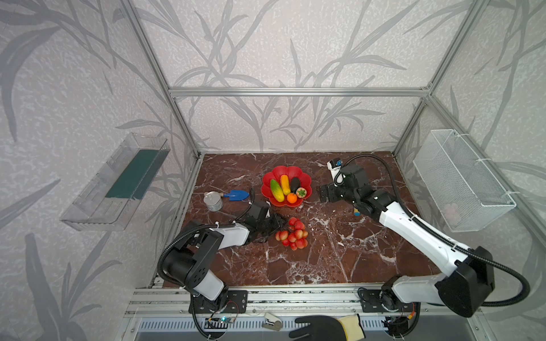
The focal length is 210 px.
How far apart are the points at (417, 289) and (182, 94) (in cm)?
114.7
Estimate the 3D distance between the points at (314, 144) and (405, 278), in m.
0.80
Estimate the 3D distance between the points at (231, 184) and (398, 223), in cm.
81.2
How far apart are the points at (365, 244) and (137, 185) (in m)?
0.87
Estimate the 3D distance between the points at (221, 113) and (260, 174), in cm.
37.6
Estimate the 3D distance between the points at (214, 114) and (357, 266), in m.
0.97
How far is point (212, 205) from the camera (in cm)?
95.4
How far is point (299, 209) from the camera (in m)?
1.01
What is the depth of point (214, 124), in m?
1.13
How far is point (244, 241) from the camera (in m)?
0.67
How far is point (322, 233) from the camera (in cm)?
92.7
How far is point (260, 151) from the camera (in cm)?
127.6
